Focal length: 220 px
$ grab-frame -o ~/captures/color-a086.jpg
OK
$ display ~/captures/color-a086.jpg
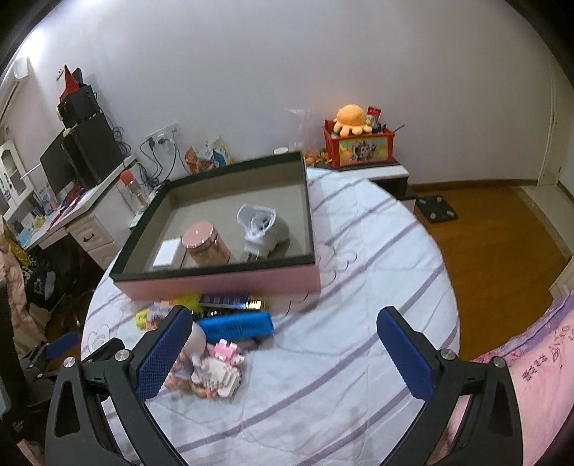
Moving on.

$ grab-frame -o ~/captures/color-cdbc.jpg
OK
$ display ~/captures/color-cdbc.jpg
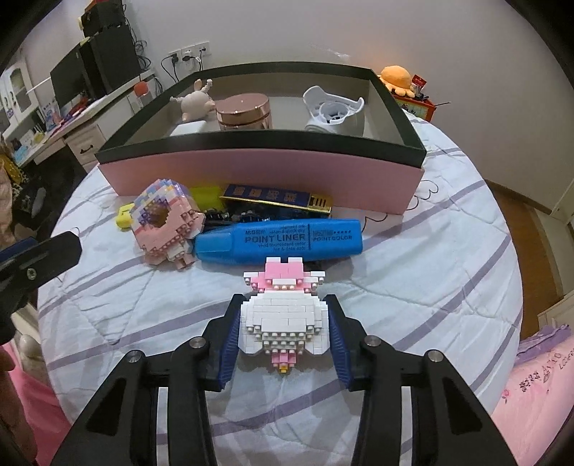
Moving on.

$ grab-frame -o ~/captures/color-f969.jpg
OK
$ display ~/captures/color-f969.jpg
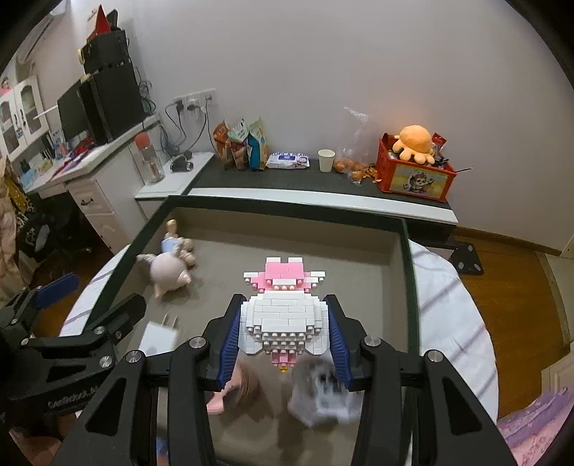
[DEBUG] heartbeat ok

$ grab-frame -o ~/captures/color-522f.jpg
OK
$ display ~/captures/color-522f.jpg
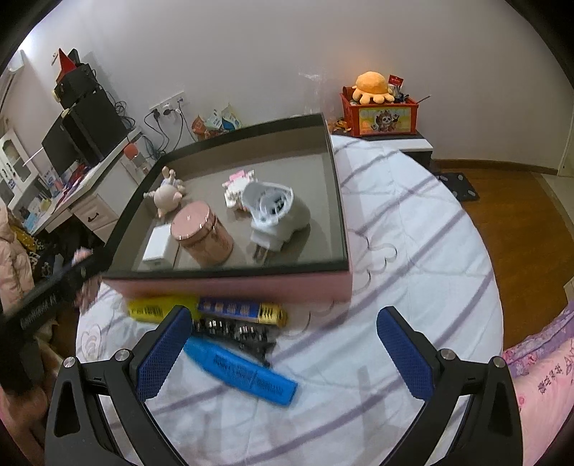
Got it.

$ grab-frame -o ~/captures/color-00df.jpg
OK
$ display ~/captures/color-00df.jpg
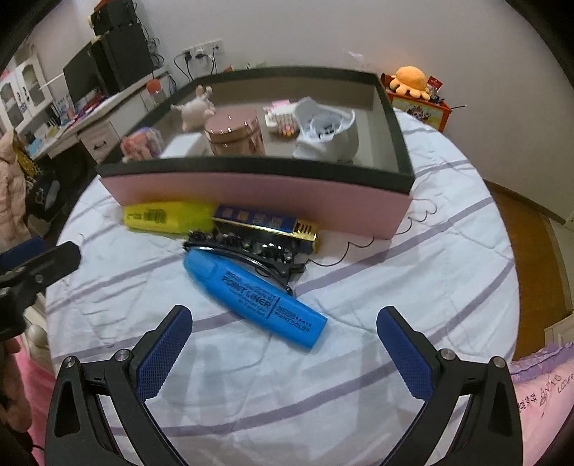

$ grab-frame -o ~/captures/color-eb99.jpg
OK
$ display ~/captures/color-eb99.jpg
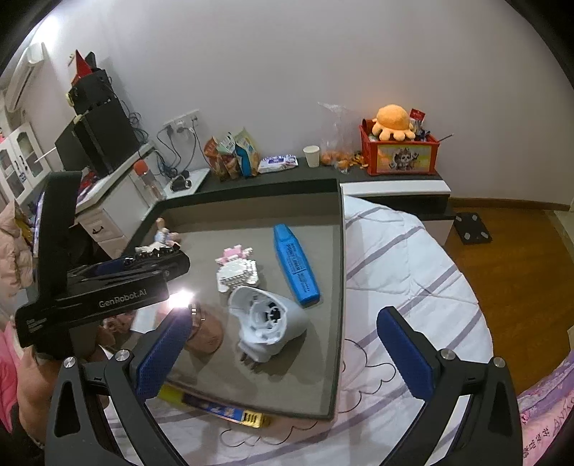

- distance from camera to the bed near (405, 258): 21.4 cm.
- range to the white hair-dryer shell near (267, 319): 17.4 cm.
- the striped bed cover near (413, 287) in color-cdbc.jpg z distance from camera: 12.3 cm.
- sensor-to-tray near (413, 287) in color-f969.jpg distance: 16.1 cm.
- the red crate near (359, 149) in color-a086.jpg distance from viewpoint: 94.4 cm.
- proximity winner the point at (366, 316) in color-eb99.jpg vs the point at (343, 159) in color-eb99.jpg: The point at (366, 316) in color-eb99.jpg.
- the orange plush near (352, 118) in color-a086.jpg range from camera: 87.2 cm.
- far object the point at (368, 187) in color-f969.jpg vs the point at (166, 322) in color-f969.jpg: The point at (368, 187) in color-f969.jpg.
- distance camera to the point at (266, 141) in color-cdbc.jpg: 12.7 cm.
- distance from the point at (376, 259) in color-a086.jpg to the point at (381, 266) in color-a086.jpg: 1.1 cm.
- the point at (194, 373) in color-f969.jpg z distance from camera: 6.0 cm.
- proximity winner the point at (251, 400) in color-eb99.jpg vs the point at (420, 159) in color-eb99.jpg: The point at (251, 400) in color-eb99.jpg.
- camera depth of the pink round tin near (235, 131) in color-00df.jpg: 15.1 cm.
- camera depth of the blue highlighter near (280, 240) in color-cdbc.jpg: 12.6 cm.
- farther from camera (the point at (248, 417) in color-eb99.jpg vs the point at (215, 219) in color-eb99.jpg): The point at (215, 219) in color-eb99.jpg.
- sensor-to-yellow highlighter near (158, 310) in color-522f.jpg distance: 19.6 cm.
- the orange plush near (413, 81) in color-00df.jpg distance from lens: 61.1 cm.
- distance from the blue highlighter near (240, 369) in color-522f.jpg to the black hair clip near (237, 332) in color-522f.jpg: 3.3 cm.
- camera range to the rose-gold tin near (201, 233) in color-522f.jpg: 18.7 cm.
